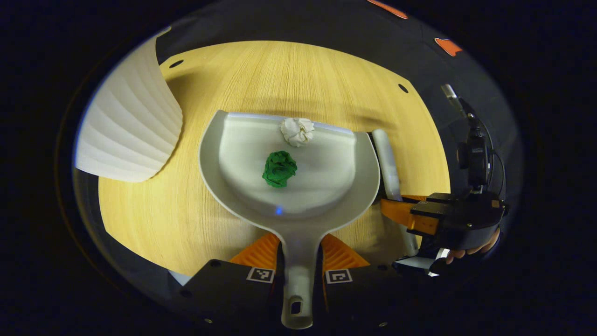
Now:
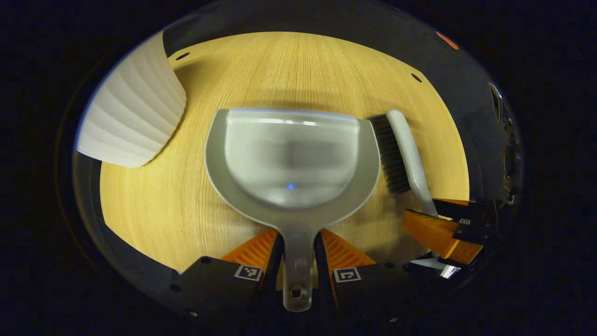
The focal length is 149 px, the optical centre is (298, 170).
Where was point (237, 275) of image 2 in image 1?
on the gripper
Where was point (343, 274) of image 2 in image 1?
on the gripper
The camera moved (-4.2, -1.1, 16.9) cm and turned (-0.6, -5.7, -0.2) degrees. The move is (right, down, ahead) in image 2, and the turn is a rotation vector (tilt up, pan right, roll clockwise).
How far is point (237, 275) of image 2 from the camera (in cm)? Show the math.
Same point in image 1: it moves with the camera, so can't triangulate
Depth ≈ 5.8 cm
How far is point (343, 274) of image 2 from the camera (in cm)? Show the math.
Same point in image 1: it moves with the camera, so can't triangulate
Depth ≈ 6.2 cm
